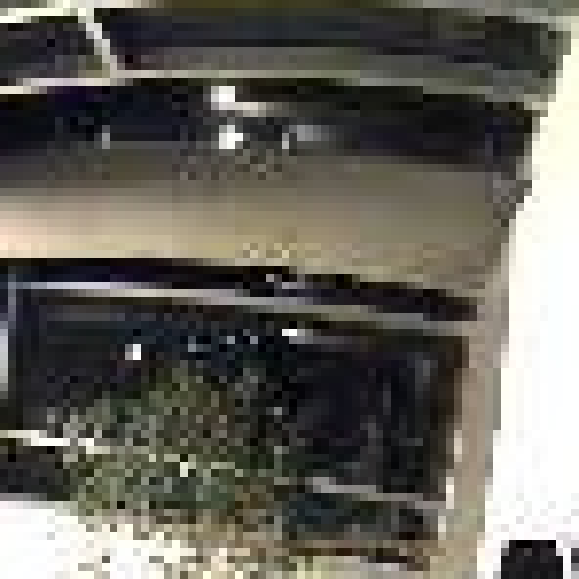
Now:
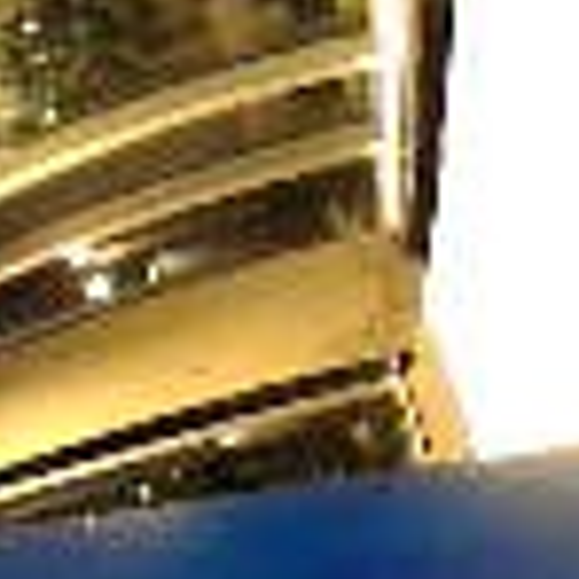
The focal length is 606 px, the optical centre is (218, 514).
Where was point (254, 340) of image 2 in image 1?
[352, 230]
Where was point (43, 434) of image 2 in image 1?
[120, 240]
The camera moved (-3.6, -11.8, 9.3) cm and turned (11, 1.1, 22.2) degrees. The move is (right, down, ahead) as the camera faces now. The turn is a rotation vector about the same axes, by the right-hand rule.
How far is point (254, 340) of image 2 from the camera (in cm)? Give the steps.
Match in image 1: (352, 230)
Lens distortion: too large to triangulate
Depth ≈ 255.0 cm
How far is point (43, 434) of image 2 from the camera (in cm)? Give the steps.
Match in image 1: (120, 240)
Lens distortion: too large to triangulate
Depth ≈ 264.7 cm
